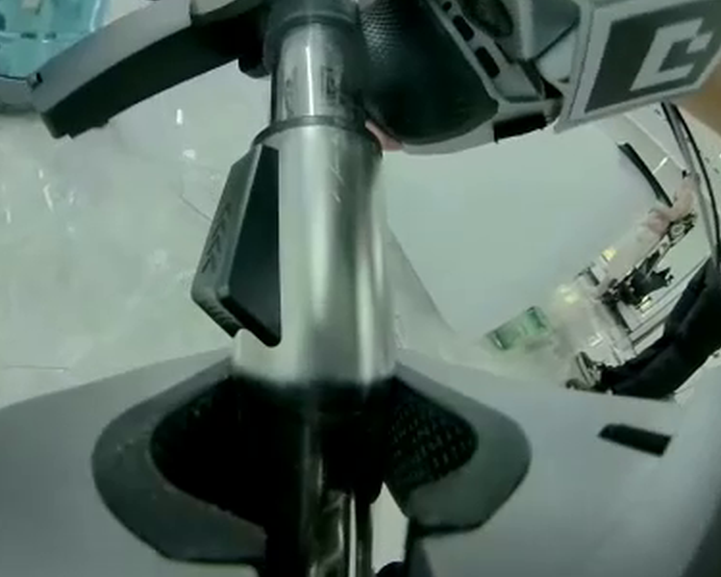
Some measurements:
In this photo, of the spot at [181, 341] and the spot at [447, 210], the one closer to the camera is the spot at [181, 341].
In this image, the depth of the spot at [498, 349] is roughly 92.9 centimetres.
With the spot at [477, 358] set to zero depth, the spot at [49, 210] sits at -54.1 centimetres.
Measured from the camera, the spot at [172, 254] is 39.8 centimetres away.
